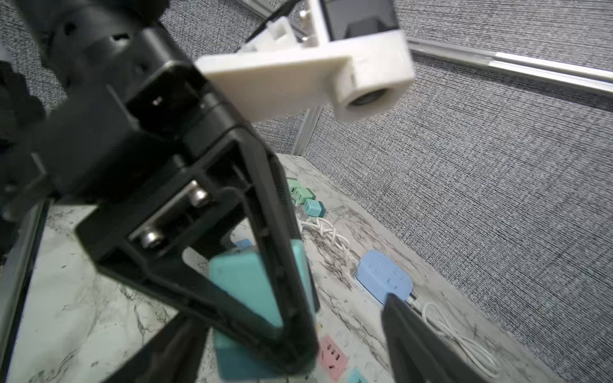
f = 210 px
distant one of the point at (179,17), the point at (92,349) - The point at (179,17).
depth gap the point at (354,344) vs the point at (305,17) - 21.5cm.
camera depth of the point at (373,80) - 8.1cm.
